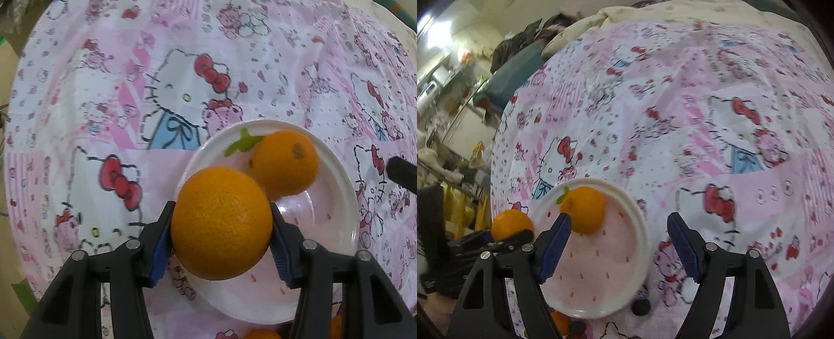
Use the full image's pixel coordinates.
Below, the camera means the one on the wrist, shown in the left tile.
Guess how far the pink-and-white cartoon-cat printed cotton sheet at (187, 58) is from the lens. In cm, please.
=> 20.8 cm.
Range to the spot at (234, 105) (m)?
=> 0.204 m.
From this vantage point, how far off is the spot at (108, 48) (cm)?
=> 17.9 cm.
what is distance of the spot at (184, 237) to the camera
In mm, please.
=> 82 mm.
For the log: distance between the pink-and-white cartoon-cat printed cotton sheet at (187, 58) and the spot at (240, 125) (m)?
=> 0.111 m.
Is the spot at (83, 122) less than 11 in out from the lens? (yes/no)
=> Yes.
